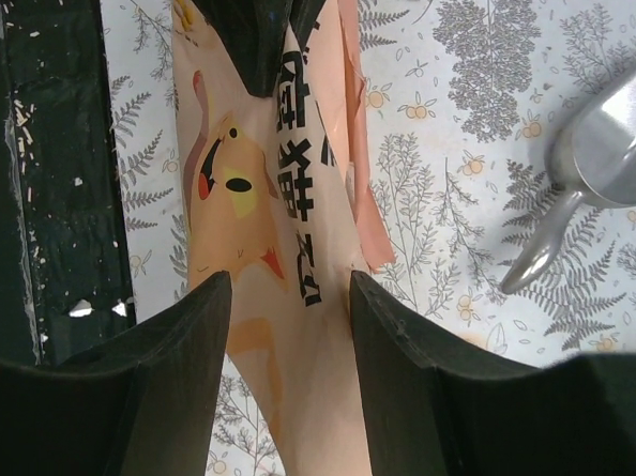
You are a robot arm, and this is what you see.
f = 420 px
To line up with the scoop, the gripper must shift right.
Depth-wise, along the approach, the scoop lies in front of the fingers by 17.8 centimetres.
